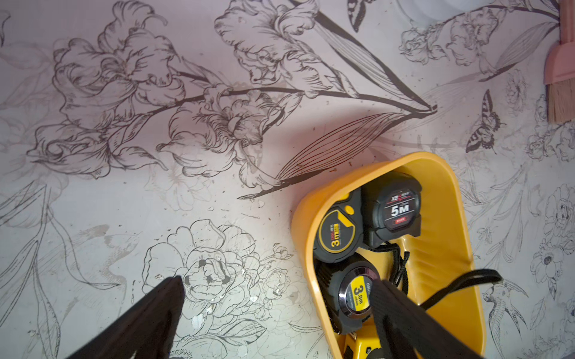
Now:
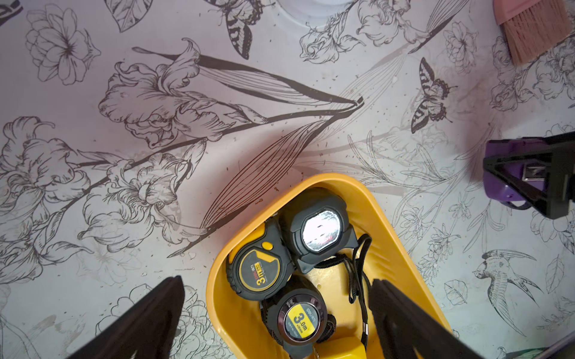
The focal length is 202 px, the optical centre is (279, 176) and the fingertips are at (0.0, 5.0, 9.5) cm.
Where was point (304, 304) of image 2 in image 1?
[366, 277]
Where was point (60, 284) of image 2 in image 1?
[124, 193]
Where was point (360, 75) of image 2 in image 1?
[439, 85]
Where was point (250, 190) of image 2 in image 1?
[328, 157]
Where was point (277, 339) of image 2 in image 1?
[334, 306]
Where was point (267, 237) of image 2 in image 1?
[351, 202]
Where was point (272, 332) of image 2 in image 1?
[330, 298]
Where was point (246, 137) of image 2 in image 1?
[338, 104]
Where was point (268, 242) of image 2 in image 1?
[351, 207]
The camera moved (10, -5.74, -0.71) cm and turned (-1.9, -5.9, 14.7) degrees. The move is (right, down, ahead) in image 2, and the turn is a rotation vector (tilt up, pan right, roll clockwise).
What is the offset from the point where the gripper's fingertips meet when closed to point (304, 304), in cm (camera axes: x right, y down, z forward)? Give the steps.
Match in image 1: (366, 277)
Lens distortion: small
Without the rotation = (366, 277) rotated by (1.9, 5.9, -14.7) degrees = (414, 245)
Parallax in x = 414 - 304 = 110 px
Pixels from centre = 414 - 279 = 135 px
Depth = (focal length * move right - pixels from centre * move ahead) / parallax = (202 * 10 - 135 * (-0.71)) / 110 = (2020 - (-95.85)) / 110 = 2115.85 / 110 = 19.2 cm
Right of the camera: about 2.4 cm
Down from the camera: about 11.4 cm
From the fingertips = (right, down, depth) - fingertips = (2.4, 11.4, 19.2) - (0.0, 5.0, 9.5) = (2.4, 6.4, 9.7) cm
Would the fingertips close on that exact spot? no
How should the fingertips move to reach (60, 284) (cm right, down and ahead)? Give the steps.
Match in image 1: (124, 193)
Lens distortion: small
Without the rotation = (124, 193) rotated by (1.9, 5.9, -14.7) degrees = (163, 219)
Parallax in x = 163 - 60 = 103 px
Pixels from centre = 163 - 279 = -116 px
Depth = (focal length * move right - pixels from centre * move ahead) / parallax = (202 * 10 - (-116) * (-0.71)) / 103 = (2020 - 82.36) / 103 = 1937.64 / 103 = 18.8 cm
Right of the camera: about -20.5 cm
Down from the camera: about 9.6 cm
From the fingertips = (right, down, depth) - fingertips = (-20.5, 9.6, 18.8) - (0.0, 5.0, 9.5) = (-20.5, 4.6, 9.3) cm
Would the fingertips close on that exact spot? no
